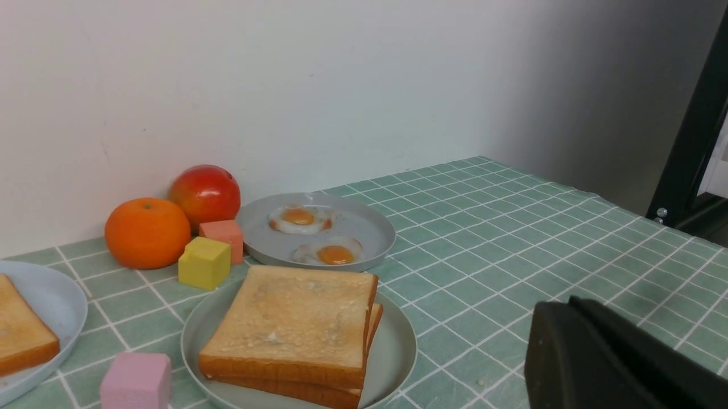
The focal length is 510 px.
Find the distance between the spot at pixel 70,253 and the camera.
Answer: roughly 0.529 meters
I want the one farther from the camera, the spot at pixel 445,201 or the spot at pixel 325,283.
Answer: the spot at pixel 445,201
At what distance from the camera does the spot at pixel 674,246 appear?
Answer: roughly 0.743 meters
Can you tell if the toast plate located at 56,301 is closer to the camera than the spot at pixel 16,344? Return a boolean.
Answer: false
